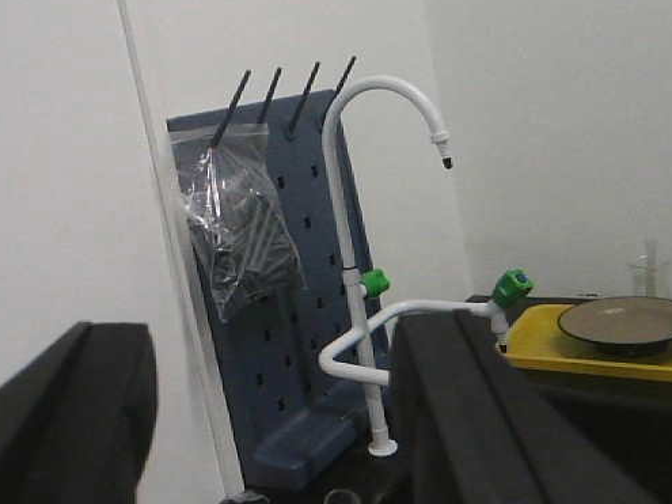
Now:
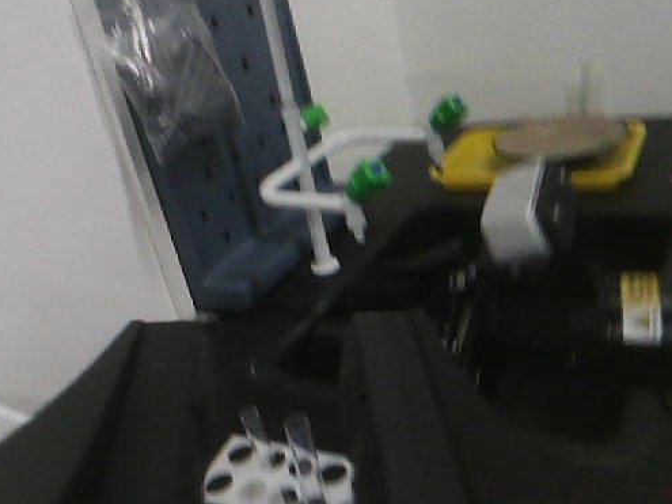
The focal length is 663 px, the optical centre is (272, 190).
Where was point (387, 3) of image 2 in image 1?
[446, 171]
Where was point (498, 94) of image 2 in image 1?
[561, 267]
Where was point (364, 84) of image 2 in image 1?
[422, 248]
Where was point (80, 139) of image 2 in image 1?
[145, 290]
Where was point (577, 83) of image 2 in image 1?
[644, 262]
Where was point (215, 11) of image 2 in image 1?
[283, 173]
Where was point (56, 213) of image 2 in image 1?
hidden
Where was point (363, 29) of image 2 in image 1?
[422, 194]
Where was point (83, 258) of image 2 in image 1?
hidden
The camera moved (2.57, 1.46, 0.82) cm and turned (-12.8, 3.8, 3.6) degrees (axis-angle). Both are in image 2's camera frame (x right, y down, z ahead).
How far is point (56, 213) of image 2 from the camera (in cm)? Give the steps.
Same point in image 1: hidden, so can't triangulate
Depth ≈ 84.8 cm
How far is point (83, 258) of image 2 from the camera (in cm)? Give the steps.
Same point in image 1: hidden, so can't triangulate
Depth ≈ 88.3 cm
